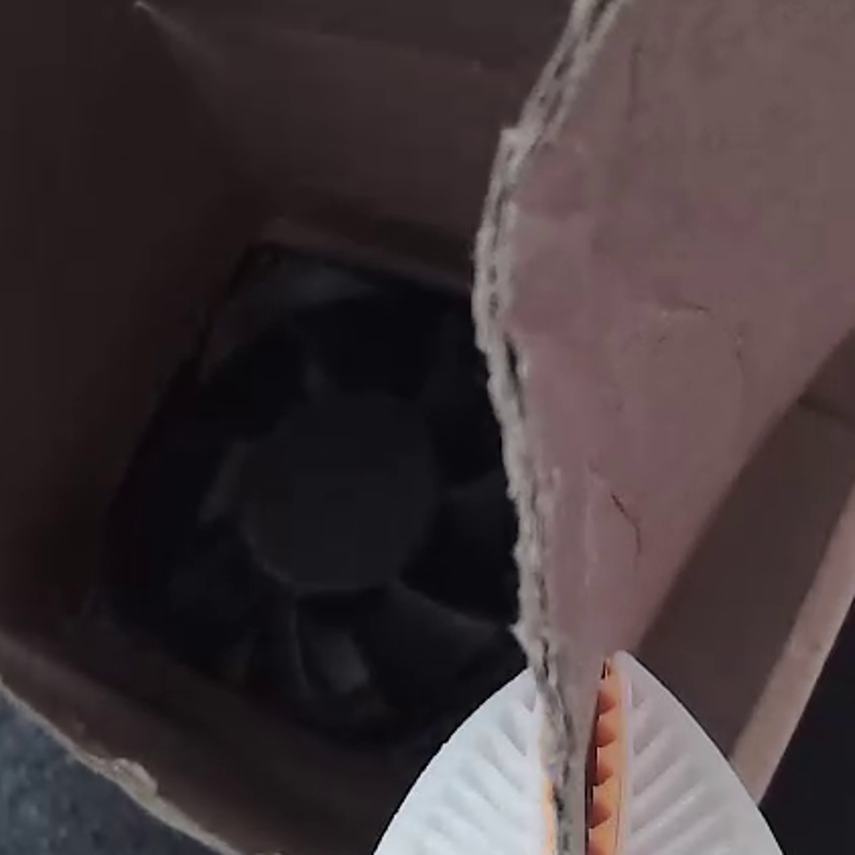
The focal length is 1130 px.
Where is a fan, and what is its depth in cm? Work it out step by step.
Location: (315, 518)
Opposite edges: (260, 697), (458, 301)
Span in pixels = sqrt((458 - 260)^2 + (697 - 301)^2) = 443 px
Physical span ≈ 9.3 cm
Distance from the camera = focal length * physical span / span in pixels = 1130 * 9.3 / 443 = 23.7 cm
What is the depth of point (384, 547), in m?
0.22
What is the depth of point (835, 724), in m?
0.21
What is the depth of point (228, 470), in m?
0.23
